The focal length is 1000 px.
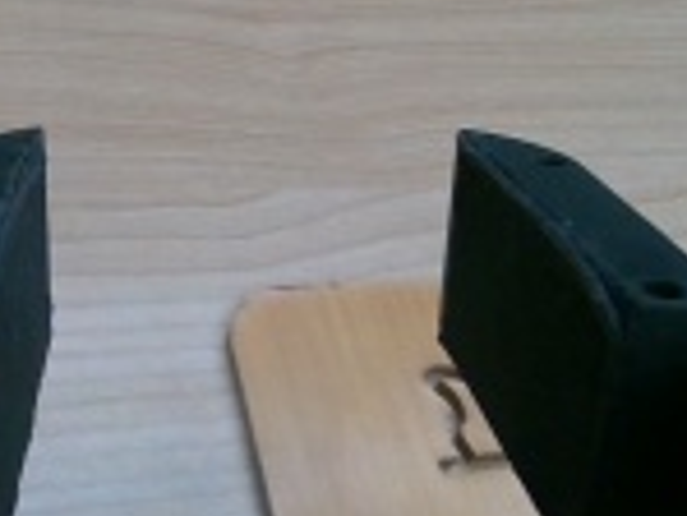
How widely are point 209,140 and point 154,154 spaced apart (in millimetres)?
15

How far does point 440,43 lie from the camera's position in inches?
11.47

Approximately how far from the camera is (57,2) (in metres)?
0.257

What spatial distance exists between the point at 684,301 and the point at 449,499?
0.417 feet

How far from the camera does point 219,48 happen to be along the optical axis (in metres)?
0.264

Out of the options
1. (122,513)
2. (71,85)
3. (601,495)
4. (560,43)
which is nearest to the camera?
(601,495)

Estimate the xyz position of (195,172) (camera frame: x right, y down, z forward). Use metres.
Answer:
(-0.035, -0.020, 0.235)

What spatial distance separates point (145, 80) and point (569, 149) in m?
0.113

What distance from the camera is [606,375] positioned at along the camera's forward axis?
0.080 m

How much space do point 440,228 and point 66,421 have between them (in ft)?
0.338

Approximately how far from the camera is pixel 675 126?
0.298 meters

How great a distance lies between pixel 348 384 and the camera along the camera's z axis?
0.208 m

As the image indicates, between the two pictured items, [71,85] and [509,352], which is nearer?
[509,352]

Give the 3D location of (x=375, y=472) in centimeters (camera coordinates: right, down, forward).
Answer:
(0.5, 4.0, 19.8)

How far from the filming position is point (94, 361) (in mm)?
196

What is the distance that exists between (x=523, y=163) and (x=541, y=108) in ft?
0.638

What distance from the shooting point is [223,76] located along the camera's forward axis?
258mm

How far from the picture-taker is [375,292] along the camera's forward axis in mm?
226

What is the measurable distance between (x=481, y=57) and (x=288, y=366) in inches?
5.03

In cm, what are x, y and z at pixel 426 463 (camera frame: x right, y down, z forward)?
(1.5, 3.9, 20.3)

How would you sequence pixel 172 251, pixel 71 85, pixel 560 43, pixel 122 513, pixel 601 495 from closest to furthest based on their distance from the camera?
pixel 601 495, pixel 122 513, pixel 172 251, pixel 71 85, pixel 560 43

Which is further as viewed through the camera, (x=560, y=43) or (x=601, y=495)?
(x=560, y=43)
